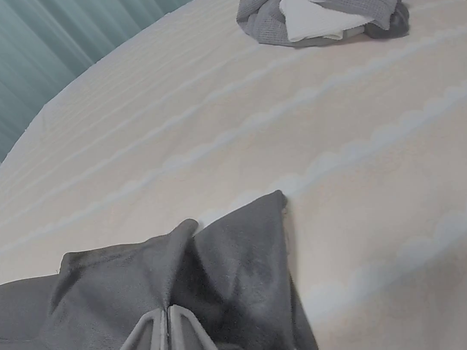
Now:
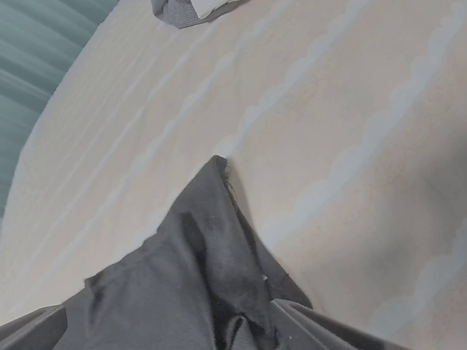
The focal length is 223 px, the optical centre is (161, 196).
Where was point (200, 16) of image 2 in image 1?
[290, 38]
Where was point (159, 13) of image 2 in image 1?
[242, 20]
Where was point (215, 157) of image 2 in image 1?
[278, 193]
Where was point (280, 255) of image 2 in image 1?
[319, 330]
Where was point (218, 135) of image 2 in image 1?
[281, 169]
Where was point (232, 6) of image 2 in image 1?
[326, 42]
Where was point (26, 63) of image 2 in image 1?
[81, 23]
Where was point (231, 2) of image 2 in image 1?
[326, 38]
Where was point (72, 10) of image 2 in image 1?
out of view
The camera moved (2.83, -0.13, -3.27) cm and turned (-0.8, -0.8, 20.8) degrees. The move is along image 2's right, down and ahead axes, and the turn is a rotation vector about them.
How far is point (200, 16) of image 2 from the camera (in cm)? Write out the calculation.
Same point in image 1: (290, 38)
Lens distortion: too large to triangulate
Depth by eye ≈ 22.7 cm
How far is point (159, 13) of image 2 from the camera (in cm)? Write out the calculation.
Same point in image 1: (242, 20)
Lens distortion: too large to triangulate
Depth by eye ≈ 31.3 cm
